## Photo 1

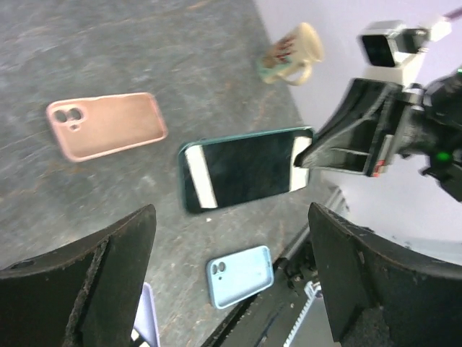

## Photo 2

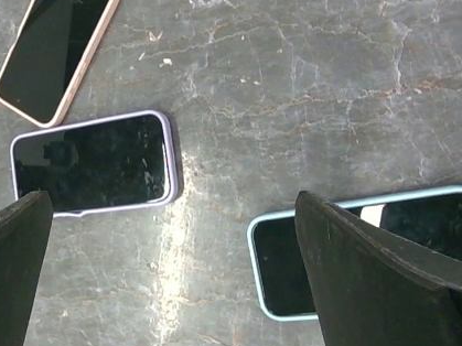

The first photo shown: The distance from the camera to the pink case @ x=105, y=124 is 0.379 m.
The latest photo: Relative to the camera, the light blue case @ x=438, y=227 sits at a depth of 0.271 m.
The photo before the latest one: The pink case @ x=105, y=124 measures 0.080 m across.
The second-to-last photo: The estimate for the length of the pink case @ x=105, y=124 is 0.153 m.
